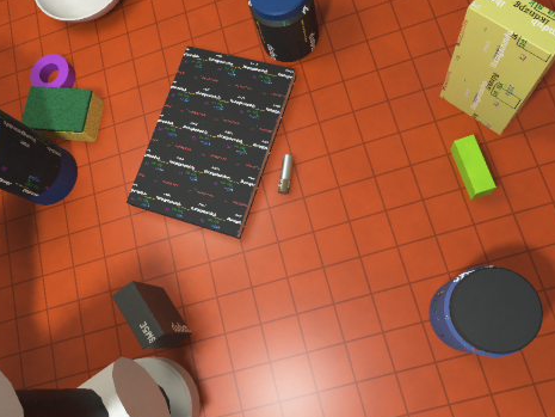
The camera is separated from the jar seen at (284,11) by 0.575 m.
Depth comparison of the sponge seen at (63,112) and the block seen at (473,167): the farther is the sponge.
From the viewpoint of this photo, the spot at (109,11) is 0.753 m away.
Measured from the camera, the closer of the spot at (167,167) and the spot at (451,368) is the spot at (451,368).
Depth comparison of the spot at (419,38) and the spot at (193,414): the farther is the spot at (419,38).
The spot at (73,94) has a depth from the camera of 0.679 m.
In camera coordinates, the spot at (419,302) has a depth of 0.569 m.
